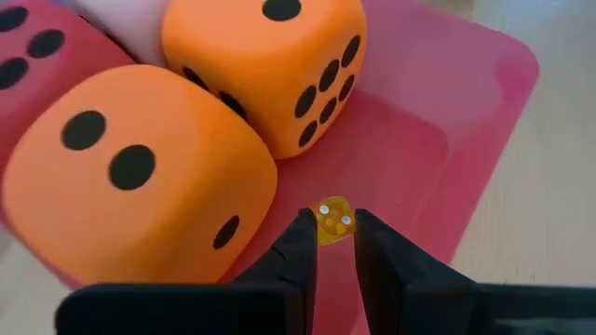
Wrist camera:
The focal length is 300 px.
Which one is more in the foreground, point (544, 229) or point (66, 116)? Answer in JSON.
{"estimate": "point (66, 116)"}
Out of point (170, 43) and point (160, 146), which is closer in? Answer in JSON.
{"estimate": "point (160, 146)"}
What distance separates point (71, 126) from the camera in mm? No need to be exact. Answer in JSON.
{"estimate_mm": 110}
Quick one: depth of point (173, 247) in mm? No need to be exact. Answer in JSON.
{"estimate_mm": 101}
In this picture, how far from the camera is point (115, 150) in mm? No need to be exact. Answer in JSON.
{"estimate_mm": 105}
